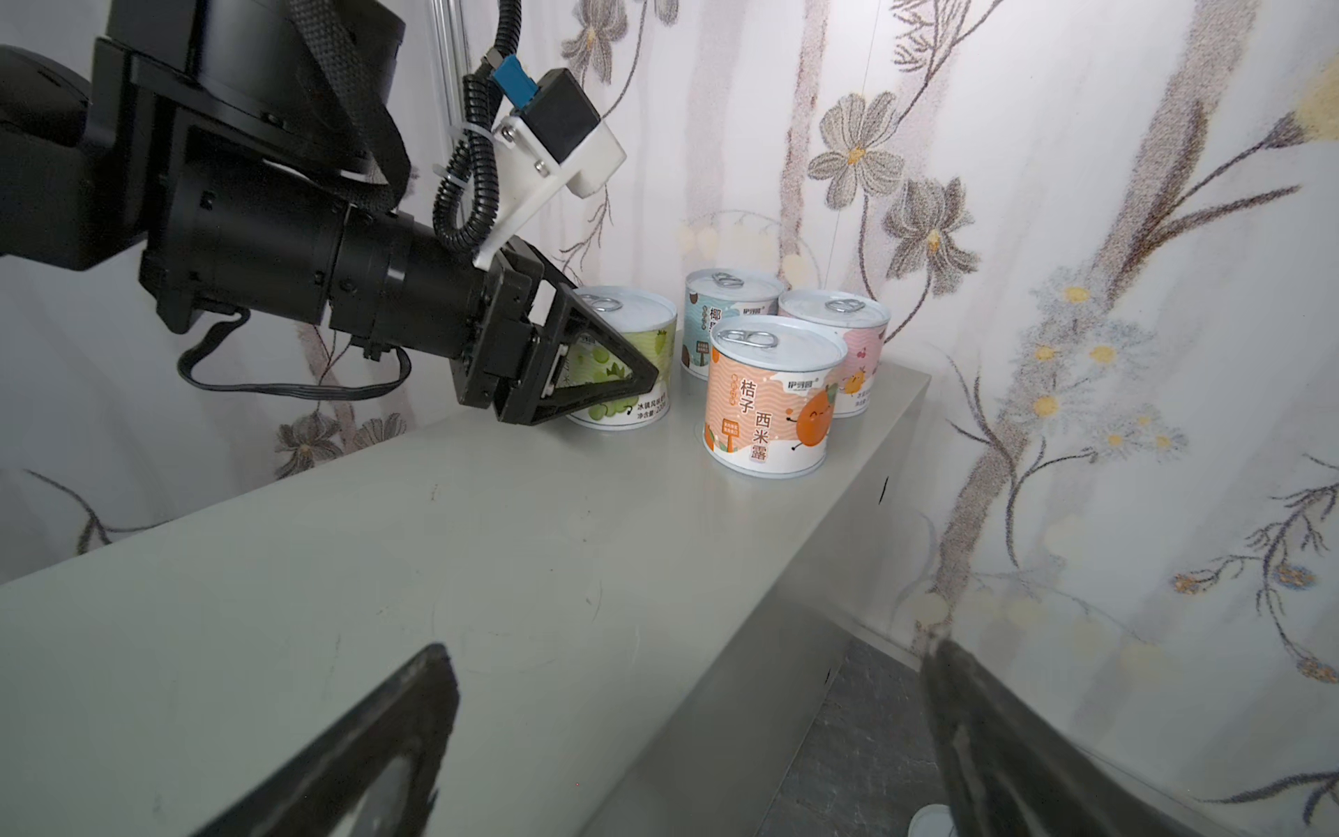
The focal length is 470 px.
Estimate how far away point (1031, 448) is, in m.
0.469
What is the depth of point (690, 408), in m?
0.318
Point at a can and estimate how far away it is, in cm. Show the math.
Pixel: (778, 358)
Endpoints: (707, 387), (834, 406)
Apparent size = √((834 - 707)² + (406 - 387)²) = 128 px
Physical size ≈ 6.7 cm
Depth = focal length × physical size / apparent size = 470 × 6.7 / 128 = 24.6 cm
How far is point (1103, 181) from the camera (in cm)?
38.1
